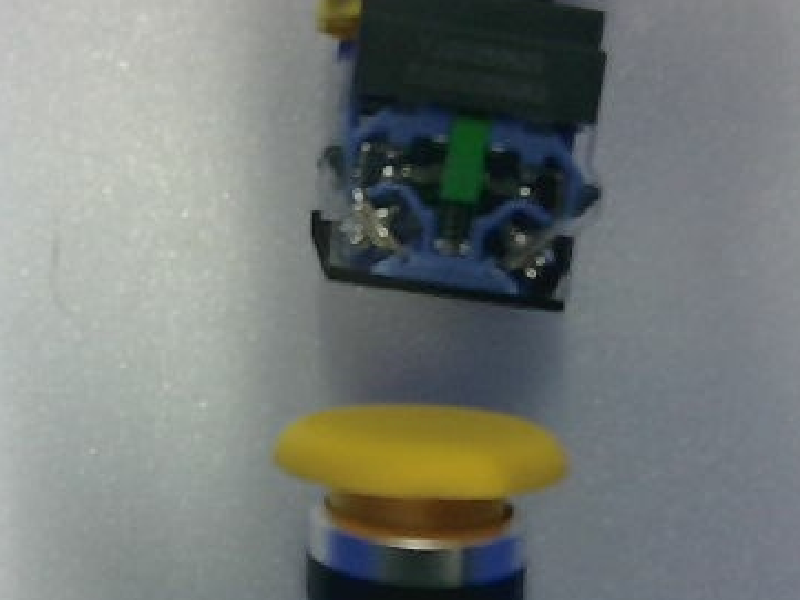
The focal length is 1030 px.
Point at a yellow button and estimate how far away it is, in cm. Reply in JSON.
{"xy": [373, 450], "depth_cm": 13.6}
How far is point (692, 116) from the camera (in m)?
0.163
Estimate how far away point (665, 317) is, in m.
0.166
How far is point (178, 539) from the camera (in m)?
0.167
